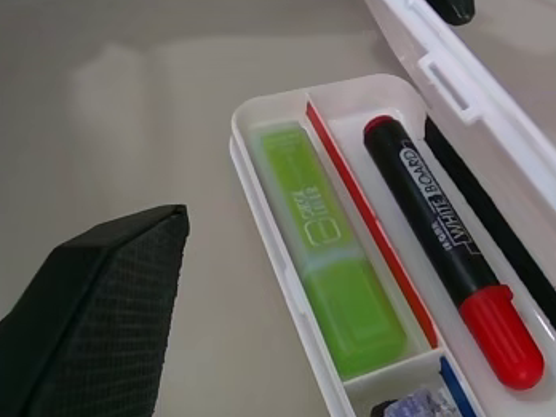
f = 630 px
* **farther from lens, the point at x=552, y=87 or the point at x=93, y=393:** point at x=552, y=87
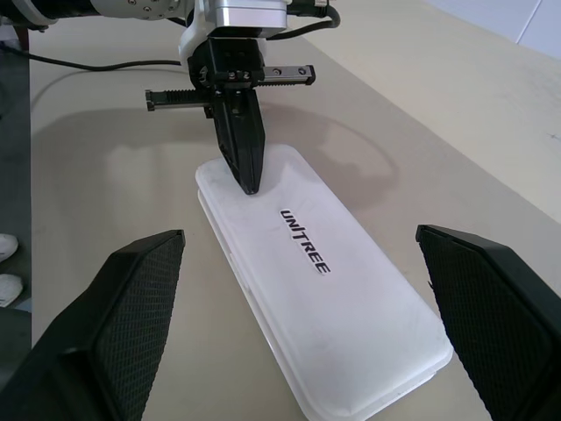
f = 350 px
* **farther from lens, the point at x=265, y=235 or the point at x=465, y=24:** point at x=465, y=24
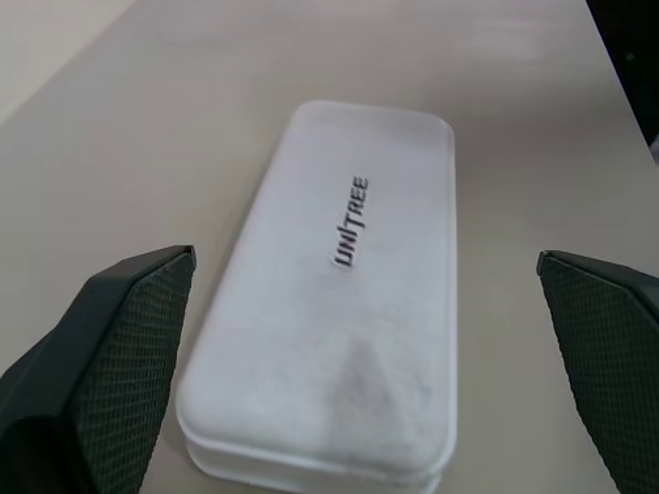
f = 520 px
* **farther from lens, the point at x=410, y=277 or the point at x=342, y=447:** point at x=410, y=277
